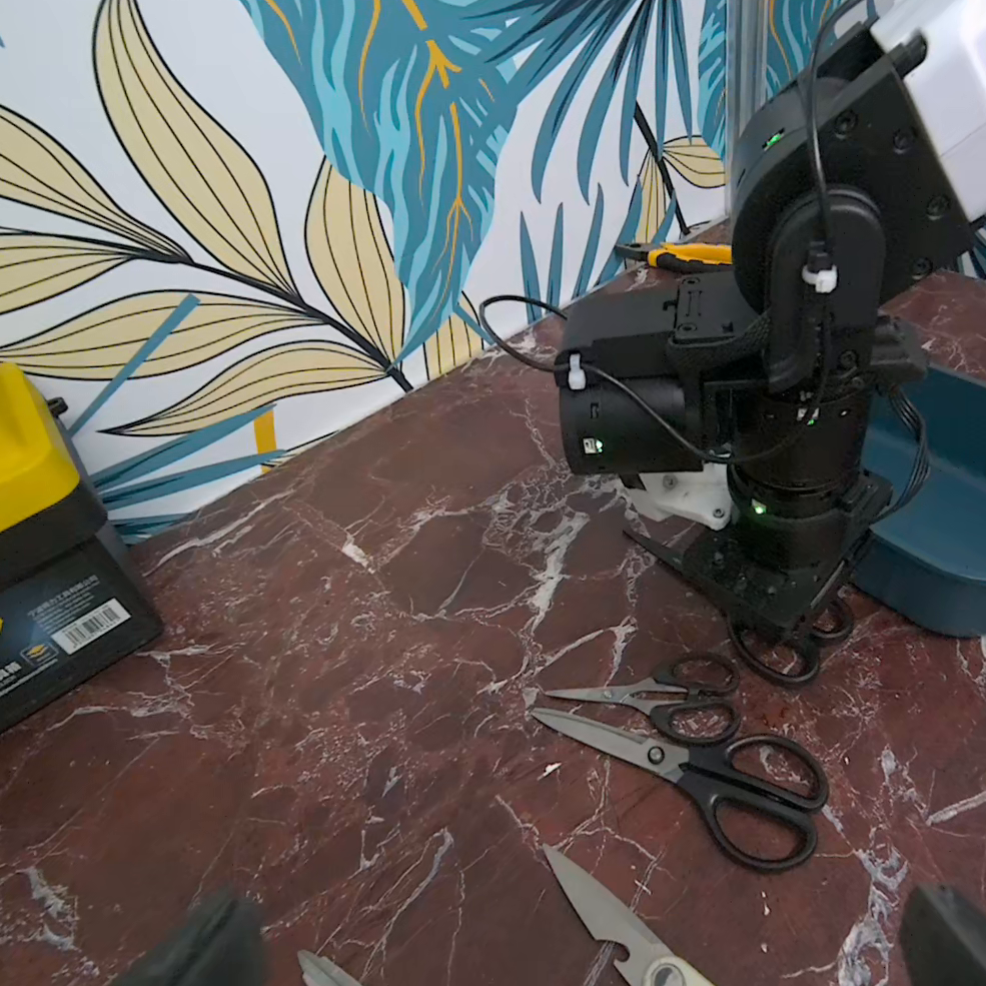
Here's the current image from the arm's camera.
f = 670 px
How far away is the black scissors at x=697, y=677 from the hand's fingertips? (in meters)

0.327

